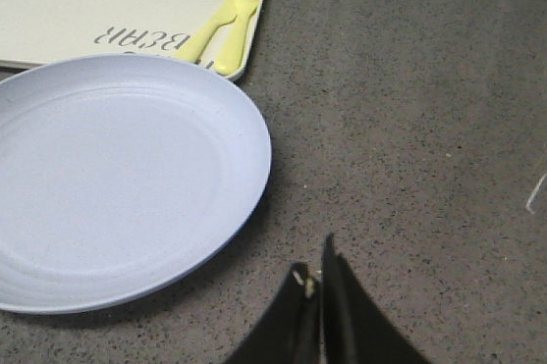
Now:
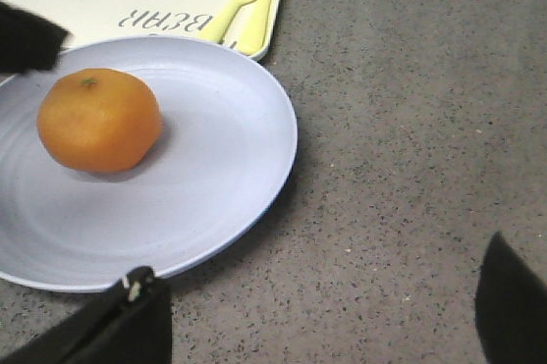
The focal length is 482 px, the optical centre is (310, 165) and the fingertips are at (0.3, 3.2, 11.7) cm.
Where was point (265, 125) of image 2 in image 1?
[240, 145]
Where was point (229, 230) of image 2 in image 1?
[199, 251]
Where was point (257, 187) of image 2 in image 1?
[230, 208]
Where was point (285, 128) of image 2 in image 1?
[259, 149]
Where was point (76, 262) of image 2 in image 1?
[42, 282]
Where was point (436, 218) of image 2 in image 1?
[406, 240]
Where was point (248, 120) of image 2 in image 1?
[223, 140]
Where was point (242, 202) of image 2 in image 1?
[213, 223]
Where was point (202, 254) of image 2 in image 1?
[172, 276]
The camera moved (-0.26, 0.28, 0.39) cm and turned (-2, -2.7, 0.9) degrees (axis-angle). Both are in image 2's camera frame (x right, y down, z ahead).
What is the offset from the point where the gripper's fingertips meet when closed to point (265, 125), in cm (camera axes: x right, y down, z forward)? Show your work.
In image 1: (240, 145)
Lens distortion: small
Without the rotation = (240, 145) rotated by (2, 2.7, -0.9) degrees = (263, 129)
Disparity in y = 129 - 125 = 4 px, too small to triangulate
Depth ≈ 36.0 cm
Right of the camera = (x - centre x) * depth / focal length = (265 - 310) * 36.0 / 482 = -3.4 cm
Down from the camera = (y - centre y) * depth / focal length = (125 - 165) * 36.0 / 482 = -3.0 cm
From the fingertips = (right, down, depth) - fingertips = (-3.4, -3.0, 36.0) - (0.3, 3.2, 11.7) = (-3.7, -6.2, 24.3) cm
Is that point where the fingertips would close? no
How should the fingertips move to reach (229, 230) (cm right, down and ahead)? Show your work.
In image 1: (199, 251)
Lens distortion: small
Without the rotation = (199, 251) rotated by (2, 2.7, -0.9) degrees = (224, 235)
Disparity in x = 224 - 229 = -5 px, too small to triangulate
Depth ≈ 29.9 cm
Right of the camera = (x - centre x) * depth / focal length = (229 - 310) * 29.9 / 482 = -5.0 cm
Down from the camera = (y - centre y) * depth / focal length = (230 - 165) * 29.9 / 482 = 4.0 cm
From the fingertips = (right, down, depth) - fingertips = (-5.0, 4.0, 29.9) - (0.3, 3.2, 11.7) = (-5.3, 0.8, 18.2) cm
Is that point where the fingertips would close? no
